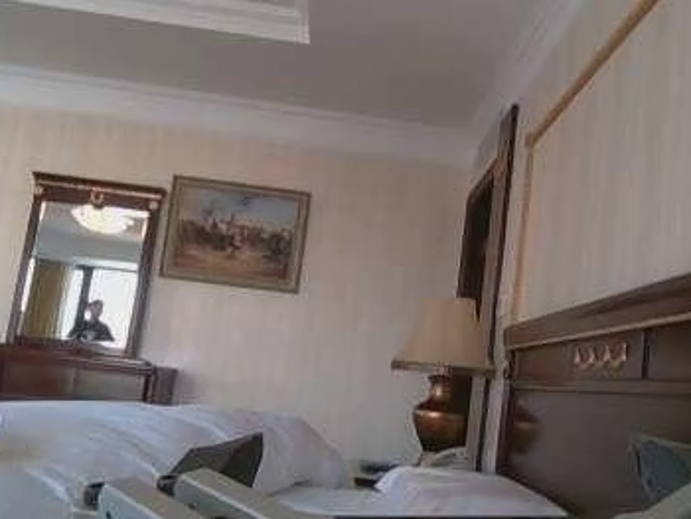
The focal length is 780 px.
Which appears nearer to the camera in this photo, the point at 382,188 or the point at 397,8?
the point at 397,8

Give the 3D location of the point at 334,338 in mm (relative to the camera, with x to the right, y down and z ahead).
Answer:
(-54, 443, 4360)

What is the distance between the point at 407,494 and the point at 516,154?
1.757m

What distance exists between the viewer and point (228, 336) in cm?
435.3

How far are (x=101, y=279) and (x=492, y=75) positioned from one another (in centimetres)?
236.6

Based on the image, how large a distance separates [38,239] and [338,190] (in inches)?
65.63

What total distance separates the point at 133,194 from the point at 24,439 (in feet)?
10.322

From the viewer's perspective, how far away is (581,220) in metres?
2.196

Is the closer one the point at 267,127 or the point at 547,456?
the point at 547,456

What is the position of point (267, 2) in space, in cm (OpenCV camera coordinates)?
(-34.8, -116.8, 356.8)

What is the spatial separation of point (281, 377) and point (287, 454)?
222.8 cm

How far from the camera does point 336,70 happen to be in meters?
3.903

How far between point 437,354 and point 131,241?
2125 mm

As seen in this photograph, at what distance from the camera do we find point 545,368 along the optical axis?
7.335ft

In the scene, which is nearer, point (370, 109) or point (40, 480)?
point (40, 480)

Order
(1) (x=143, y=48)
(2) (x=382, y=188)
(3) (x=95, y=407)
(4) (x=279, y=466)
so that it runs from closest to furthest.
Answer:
(3) (x=95, y=407), (4) (x=279, y=466), (1) (x=143, y=48), (2) (x=382, y=188)

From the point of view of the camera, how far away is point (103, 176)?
14.685 ft

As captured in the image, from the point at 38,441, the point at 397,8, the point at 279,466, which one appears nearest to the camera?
the point at 38,441

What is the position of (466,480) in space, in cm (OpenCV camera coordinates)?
(34.3, 62.3, 214.8)

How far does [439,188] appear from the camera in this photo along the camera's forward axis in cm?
450.5

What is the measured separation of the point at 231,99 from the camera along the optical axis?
4.519 metres

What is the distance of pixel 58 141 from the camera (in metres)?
4.499

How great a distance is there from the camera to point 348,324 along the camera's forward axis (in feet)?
14.349
